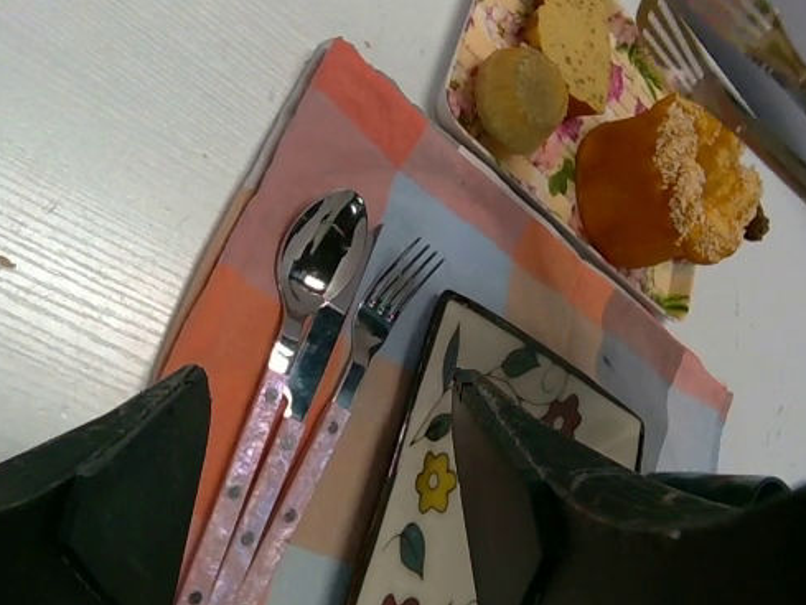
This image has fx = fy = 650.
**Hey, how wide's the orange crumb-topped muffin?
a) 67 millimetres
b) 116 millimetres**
b) 116 millimetres

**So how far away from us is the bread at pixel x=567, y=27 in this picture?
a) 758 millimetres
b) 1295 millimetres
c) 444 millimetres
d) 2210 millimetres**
c) 444 millimetres

